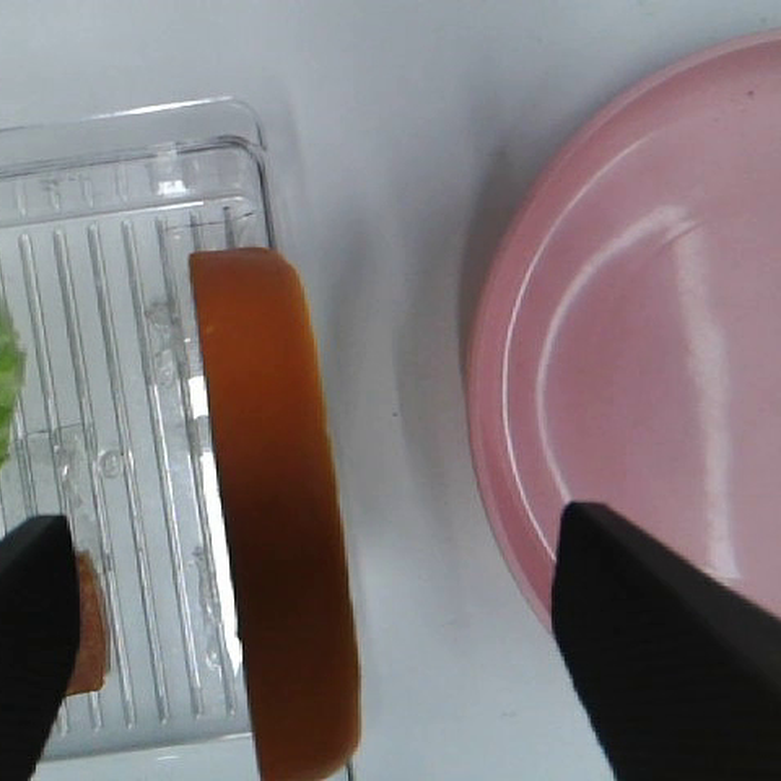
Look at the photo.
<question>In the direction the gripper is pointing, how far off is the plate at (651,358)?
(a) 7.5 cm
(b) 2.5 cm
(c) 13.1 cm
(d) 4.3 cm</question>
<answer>(c) 13.1 cm</answer>
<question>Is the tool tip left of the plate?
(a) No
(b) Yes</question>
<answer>(b) Yes</answer>
